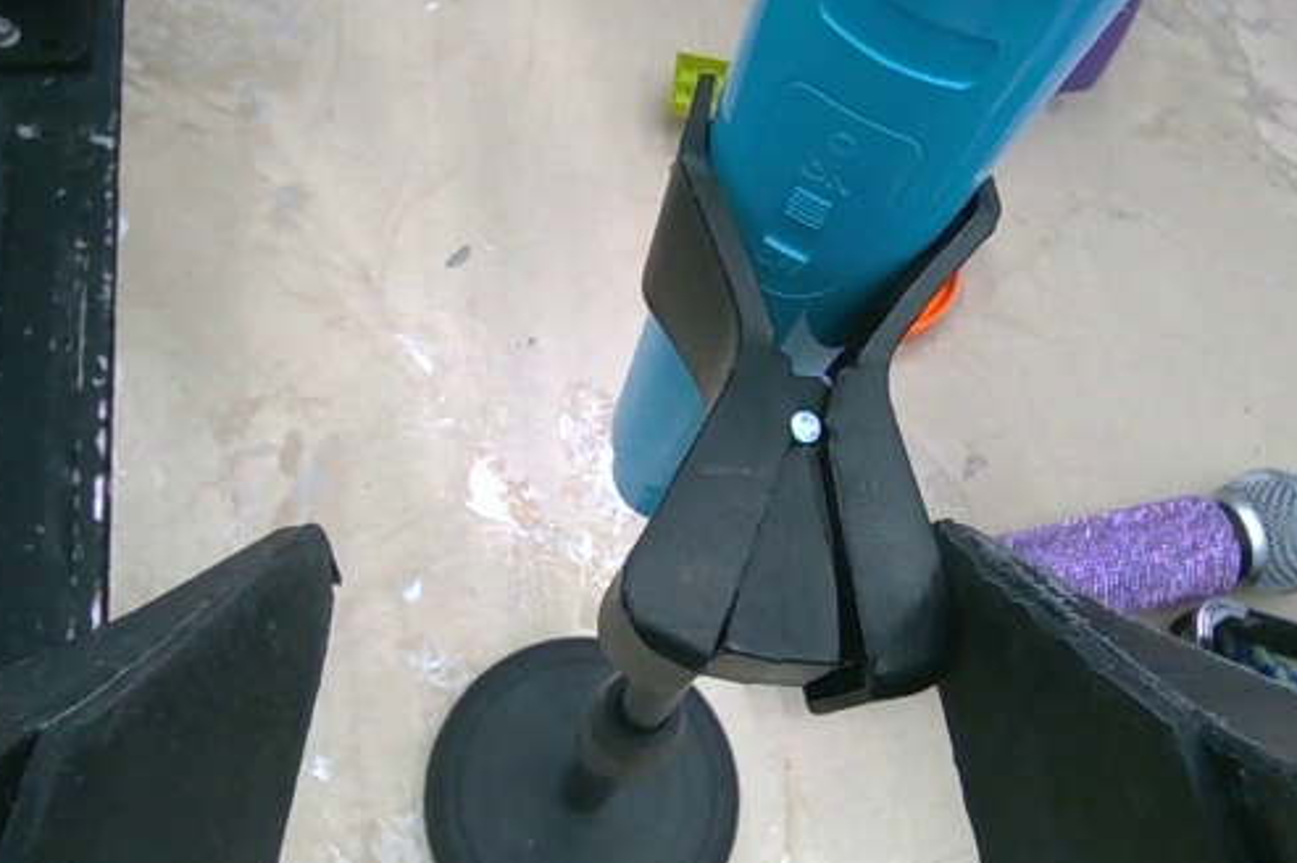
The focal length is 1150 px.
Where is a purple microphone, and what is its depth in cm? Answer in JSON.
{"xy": [1166, 553], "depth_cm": 43.8}
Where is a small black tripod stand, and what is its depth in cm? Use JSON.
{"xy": [780, 582], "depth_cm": 13.1}
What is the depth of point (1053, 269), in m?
0.542
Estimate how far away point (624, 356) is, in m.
0.486
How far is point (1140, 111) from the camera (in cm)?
59.7
